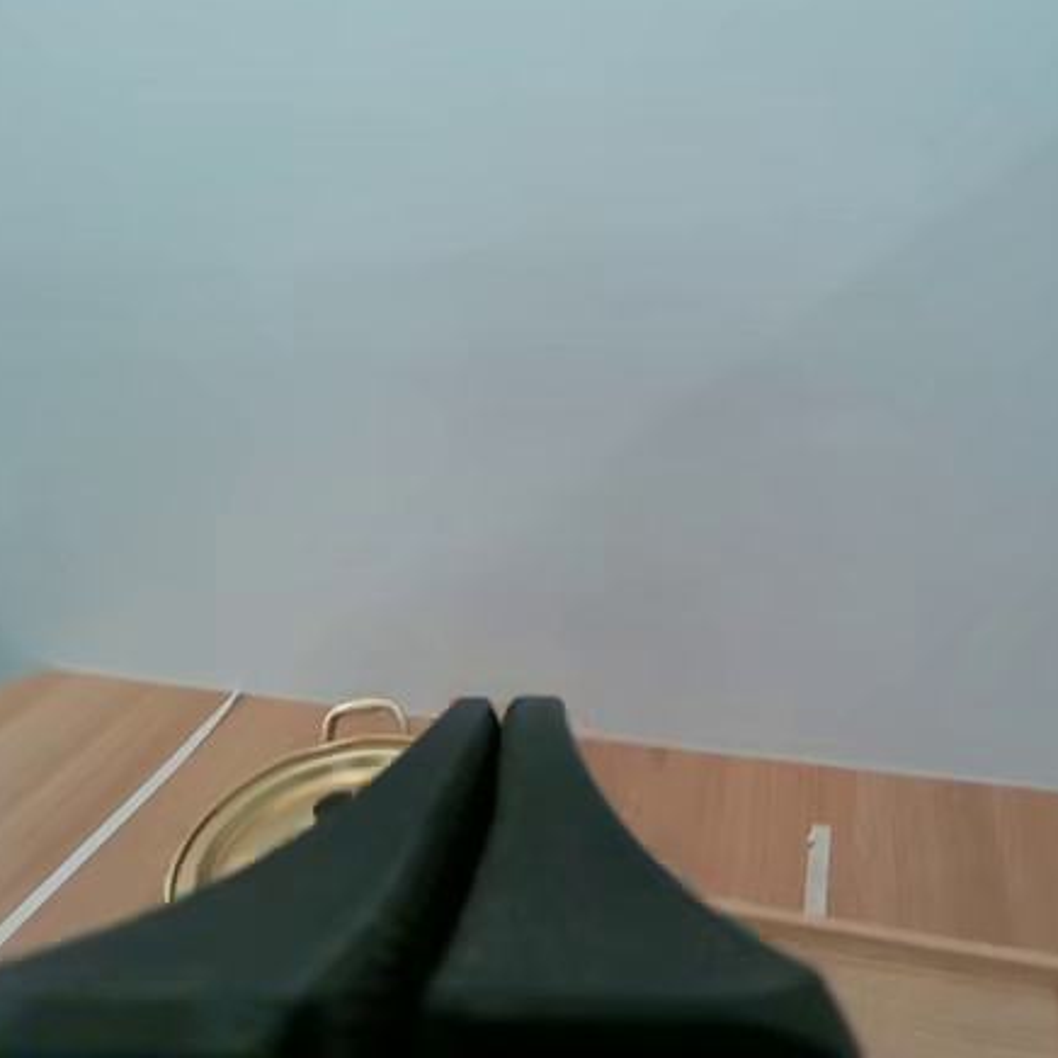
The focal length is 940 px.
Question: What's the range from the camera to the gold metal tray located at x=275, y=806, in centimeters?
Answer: 47.2 cm

